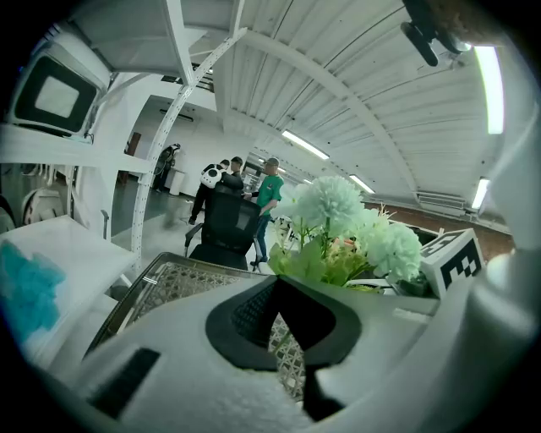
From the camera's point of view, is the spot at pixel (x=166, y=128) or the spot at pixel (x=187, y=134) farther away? My answer is the spot at pixel (x=187, y=134).
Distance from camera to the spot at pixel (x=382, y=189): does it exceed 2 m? Yep
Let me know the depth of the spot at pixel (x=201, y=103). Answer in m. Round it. I'd say 2.3 m.
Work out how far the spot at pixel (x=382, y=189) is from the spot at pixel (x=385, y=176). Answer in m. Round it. Somewhere around 1.0 m.
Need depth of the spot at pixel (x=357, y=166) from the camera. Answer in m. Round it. Maybe 3.1 m.
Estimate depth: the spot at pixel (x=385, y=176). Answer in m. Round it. The depth is 2.7 m.
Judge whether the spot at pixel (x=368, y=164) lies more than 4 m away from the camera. Nope
